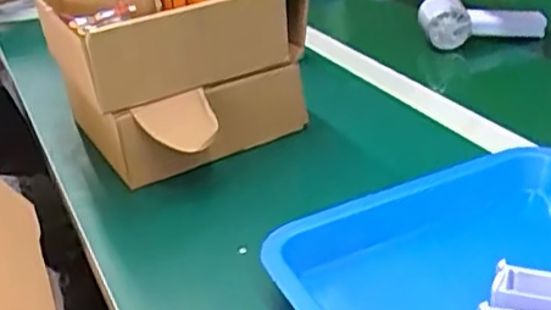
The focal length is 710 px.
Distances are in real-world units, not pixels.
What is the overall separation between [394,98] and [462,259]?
0.53 metres

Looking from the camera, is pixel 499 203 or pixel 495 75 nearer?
pixel 499 203

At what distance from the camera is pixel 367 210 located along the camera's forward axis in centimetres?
52.8

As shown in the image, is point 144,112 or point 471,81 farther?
point 471,81

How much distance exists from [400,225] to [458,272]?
6.8cm

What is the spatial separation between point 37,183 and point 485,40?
68.2 centimetres

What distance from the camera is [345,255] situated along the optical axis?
527mm

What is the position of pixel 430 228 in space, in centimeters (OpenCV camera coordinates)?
(12.1, 5.8, 55.2)

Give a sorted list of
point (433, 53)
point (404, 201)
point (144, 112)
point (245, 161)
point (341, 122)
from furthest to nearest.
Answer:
point (341, 122) > point (433, 53) > point (245, 161) > point (144, 112) > point (404, 201)

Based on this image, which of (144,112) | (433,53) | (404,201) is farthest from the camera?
(433,53)

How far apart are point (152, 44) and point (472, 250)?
0.34 metres

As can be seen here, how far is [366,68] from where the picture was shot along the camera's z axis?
101.6cm

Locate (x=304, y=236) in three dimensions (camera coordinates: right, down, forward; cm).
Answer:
(2.0, 5.8, 50.6)

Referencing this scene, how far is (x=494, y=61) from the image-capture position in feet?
3.10

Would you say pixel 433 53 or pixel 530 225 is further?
pixel 433 53

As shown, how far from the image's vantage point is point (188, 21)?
64.6 cm

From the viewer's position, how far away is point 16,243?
55.2 cm

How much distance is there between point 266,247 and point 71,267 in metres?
0.73

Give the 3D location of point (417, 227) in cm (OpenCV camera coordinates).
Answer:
(11.0, 5.6, 54.8)

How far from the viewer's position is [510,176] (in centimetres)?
56.0

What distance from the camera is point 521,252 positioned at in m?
0.56

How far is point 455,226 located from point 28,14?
92.6cm

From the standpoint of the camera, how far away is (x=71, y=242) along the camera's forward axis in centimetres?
109.6
